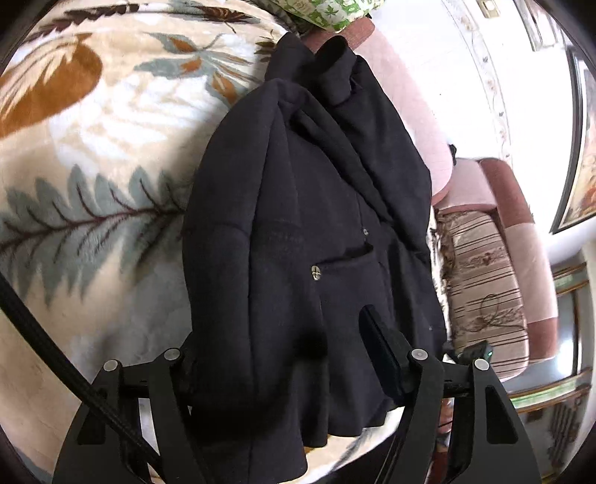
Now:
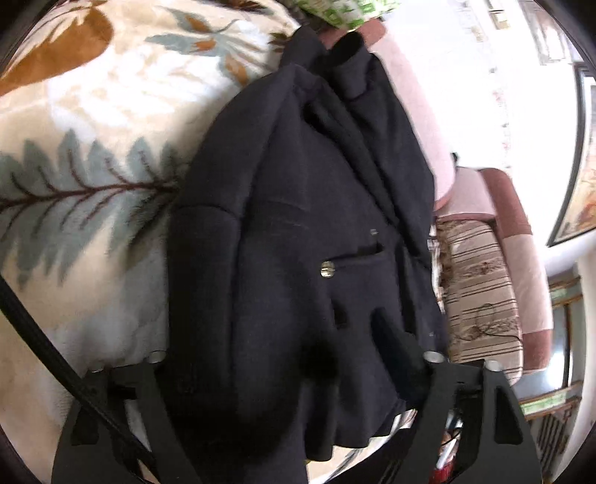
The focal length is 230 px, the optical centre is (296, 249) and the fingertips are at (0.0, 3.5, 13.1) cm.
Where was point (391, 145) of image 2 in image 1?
[380, 145]
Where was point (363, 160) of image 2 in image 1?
[351, 163]
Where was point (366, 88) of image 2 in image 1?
[351, 92]
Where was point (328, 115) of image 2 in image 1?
[314, 124]
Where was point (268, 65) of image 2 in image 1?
[256, 77]
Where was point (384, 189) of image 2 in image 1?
[375, 189]
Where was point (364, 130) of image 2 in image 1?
[351, 134]
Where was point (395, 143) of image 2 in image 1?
[384, 143]
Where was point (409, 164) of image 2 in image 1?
[400, 162]
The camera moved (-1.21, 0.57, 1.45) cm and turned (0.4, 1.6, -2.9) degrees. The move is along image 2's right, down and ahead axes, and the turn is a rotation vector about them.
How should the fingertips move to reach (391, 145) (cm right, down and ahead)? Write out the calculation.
In image 1: (380, 145)
Lens distortion: too large to triangulate
Depth by eye ≈ 24.7 cm
Right of the camera ≈ 11.8 cm
Down from the camera ≈ -12.9 cm
From the fingertips = (right, down, depth) − fingertips = (11.8, -12.9, 24.7) − (0.0, 3.5, 13.1) = (11.8, -16.4, 11.6) cm
Between the fingers? no
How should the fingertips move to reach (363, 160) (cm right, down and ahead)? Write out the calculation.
In image 1: (351, 163)
Lens distortion: small
Without the rotation = (351, 163) rotated by (-0.4, -1.6, 2.9) degrees = (348, 168)
Parallax in x = 348 − 363 = -15 px
Pixels from centre = 348 − 296 = 52 px
Depth = (focal length × move right − pixels from centre × move ahead) ÷ parallax = (230 × (-1.21) − 52 × 1.45) ÷ (-15) = (-278.3 − 75.4) ÷ (-15) = -353.7 ÷ (-15) = 23.6 cm
Right of the camera ≈ 7.4 cm
Down from the camera ≈ -9.9 cm
From the fingertips = (right, down, depth) − fingertips = (7.4, -9.9, 23.6) − (0.0, 3.5, 13.1) = (7.4, -13.4, 10.5) cm
Between the fingers? no
